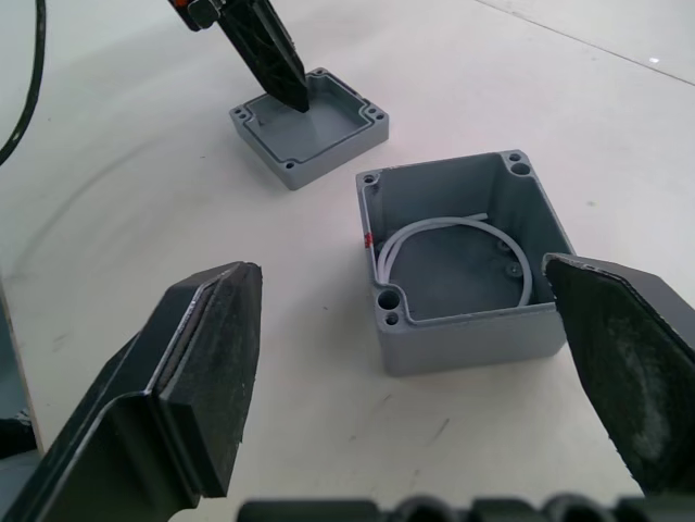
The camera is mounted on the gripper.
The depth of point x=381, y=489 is 0.145 m.
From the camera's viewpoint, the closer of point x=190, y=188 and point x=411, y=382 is point x=411, y=382.
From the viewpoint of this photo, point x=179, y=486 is 0.065 m away.
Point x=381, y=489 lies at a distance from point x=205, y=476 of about 0.097 m.
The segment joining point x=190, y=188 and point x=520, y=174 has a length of 0.183 m.
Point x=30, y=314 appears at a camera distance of 0.211 m.
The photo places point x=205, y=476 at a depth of 0.066 m.
